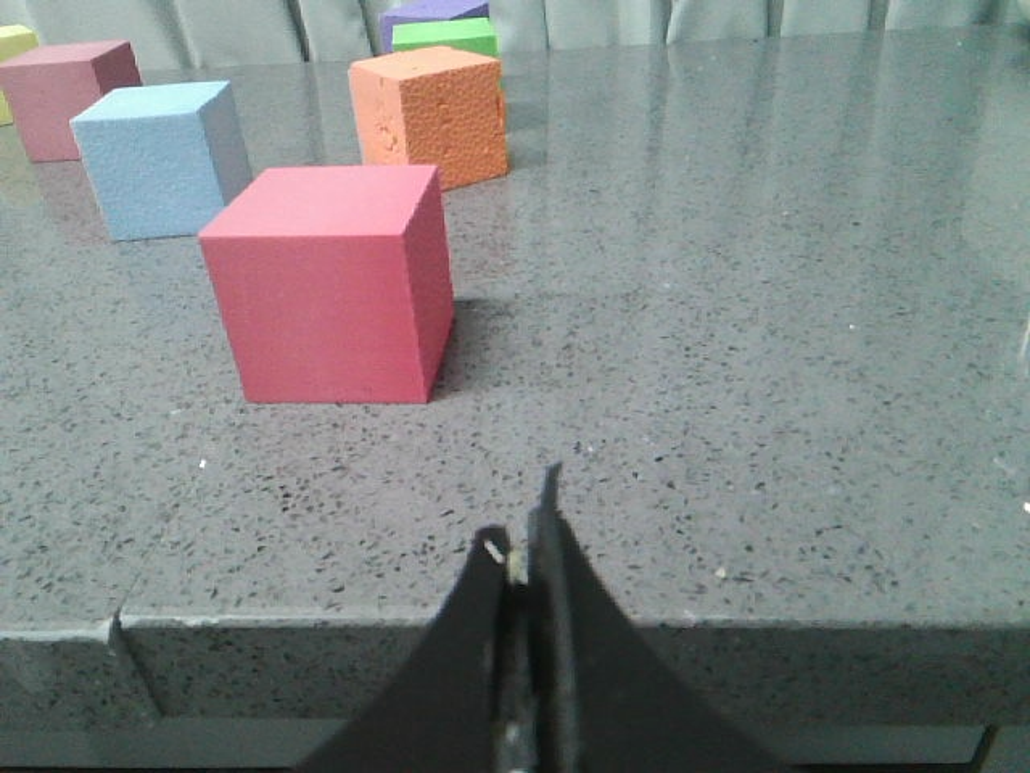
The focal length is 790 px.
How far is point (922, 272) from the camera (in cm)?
31.5
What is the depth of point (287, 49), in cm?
73.6
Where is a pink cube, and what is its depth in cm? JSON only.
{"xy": [52, 81], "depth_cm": 49.2}
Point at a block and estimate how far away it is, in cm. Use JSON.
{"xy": [327, 258], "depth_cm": 23.4}
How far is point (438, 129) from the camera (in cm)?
41.0
